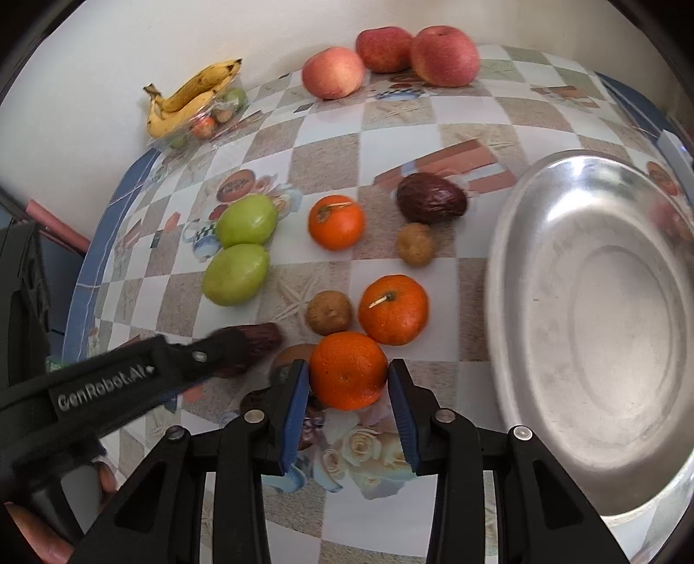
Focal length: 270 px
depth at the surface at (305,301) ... 7 inches
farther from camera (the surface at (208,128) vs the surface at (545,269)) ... the surface at (208,128)
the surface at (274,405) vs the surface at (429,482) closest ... the surface at (274,405)
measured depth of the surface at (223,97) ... 11 inches
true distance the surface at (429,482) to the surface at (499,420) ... 2 inches
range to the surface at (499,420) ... 4 inches
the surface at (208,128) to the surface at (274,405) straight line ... 16 inches
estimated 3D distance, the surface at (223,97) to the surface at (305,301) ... 14 inches
